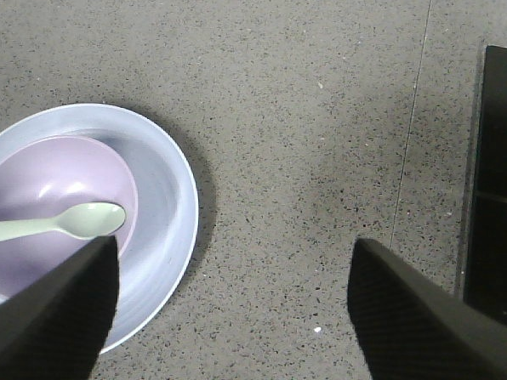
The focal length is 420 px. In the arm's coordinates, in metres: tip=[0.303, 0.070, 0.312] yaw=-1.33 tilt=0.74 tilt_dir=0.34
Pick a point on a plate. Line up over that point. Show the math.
Plate: at (155, 258)
Going straight down, the gripper lands at: (257, 304)
Offset right in the picture ≈ -0.086 m
Offset up in the picture ≈ 0.036 m
Picture right, in the arm's axes = (cos(yaw), sin(yaw)) = (cos(-1.33), sin(-1.33)) = (0.238, -0.971)
Picture up, in the arm's axes = (-sin(yaw), cos(yaw)) = (0.971, 0.238)
Move = offset right × picture right + offset up × picture up = -0.086 × (0.238, -0.971) + 0.036 × (0.971, 0.238) = (0.014, 0.092) m
Goal = tip + move = (0.303, 0.070) + (0.014, 0.092) = (0.317, 0.162) m
Length of the move = √(0.014² + 0.092²) = 0.093 m
Lined up before moving (within 0.02 m)? 0.093 ≥ 0.02, so no
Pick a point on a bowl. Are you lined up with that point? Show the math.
Bowl: at (56, 173)
Going straight down, the gripper lands at: (257, 304)
Offset right in the picture ≈ -0.179 m
Offset up in the picture ≈ 0.109 m
Picture right, in the arm's axes = (cos(yaw), sin(yaw)) = (cos(-1.33), sin(-1.33)) = (0.238, -0.971)
Picture up, in the arm's axes = (-sin(yaw), cos(yaw)) = (0.971, 0.238)
Move = offset right × picture right + offset up × picture up = -0.179 × (0.238, -0.971) + 0.109 × (0.971, 0.238) = (0.063, 0.200) m
Goal = tip + move = (0.303, 0.070) + (0.063, 0.200) = (0.366, 0.270) m
Length of the move = √(0.063² + 0.200²) = 0.210 m
Lined up (within 0.02 m)? 0.210 ≥ 0.02, so no
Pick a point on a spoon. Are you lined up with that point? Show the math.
Spoon: at (87, 220)
Going straight down, the gripper lands at: (257, 304)
Offset right in the picture ≈ -0.144 m
Offset up in the picture ≈ 0.066 m
Picture right, in the arm's axes = (cos(yaw), sin(yaw)) = (cos(-1.33), sin(-1.33)) = (0.238, -0.971)
Picture up, in the arm's axes = (-sin(yaw), cos(yaw)) = (0.971, 0.238)
Move = offset right × picture right + offset up × picture up = -0.144 × (0.238, -0.971) + 0.066 × (0.971, 0.238) = (0.030, 0.156) m
Goal = tip + move = (0.303, 0.070) + (0.030, 0.156) = (0.333, 0.226) m
Length of the move = √(0.030² + 0.156²) = 0.159 m
Lined up (within 0.02 m)? 0.159 ≥ 0.02, so no
